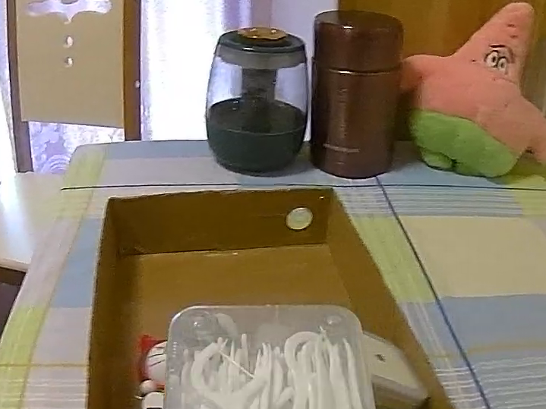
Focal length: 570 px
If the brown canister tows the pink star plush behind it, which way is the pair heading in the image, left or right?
Left.
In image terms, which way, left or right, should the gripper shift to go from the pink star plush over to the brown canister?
Left.
